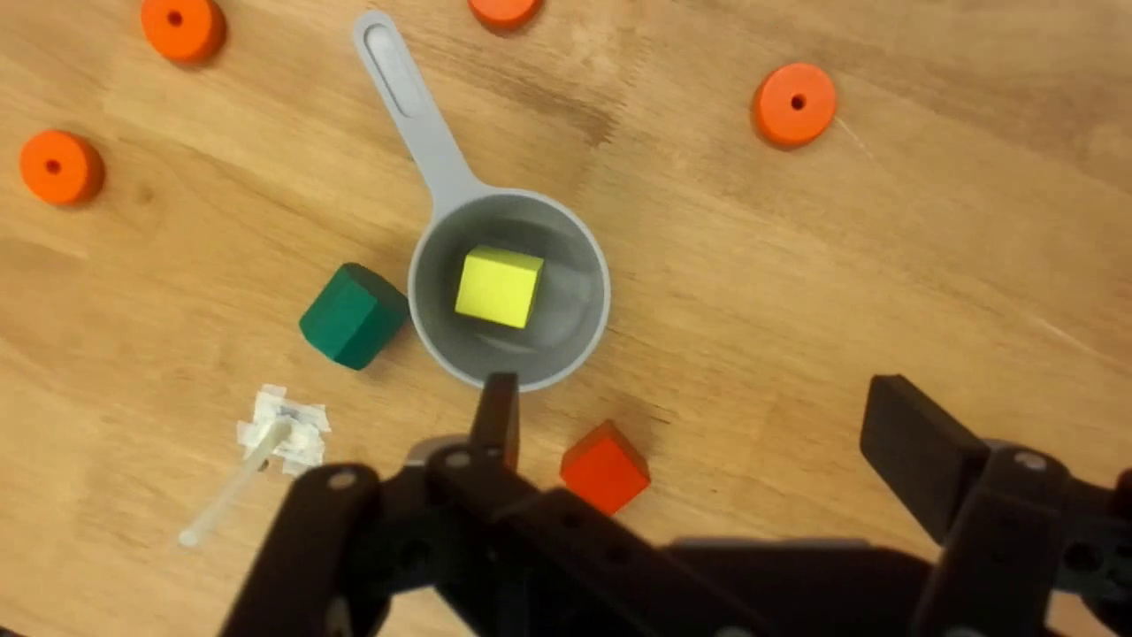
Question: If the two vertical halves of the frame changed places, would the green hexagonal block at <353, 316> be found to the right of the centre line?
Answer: yes

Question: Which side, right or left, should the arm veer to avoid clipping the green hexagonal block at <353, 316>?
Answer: right

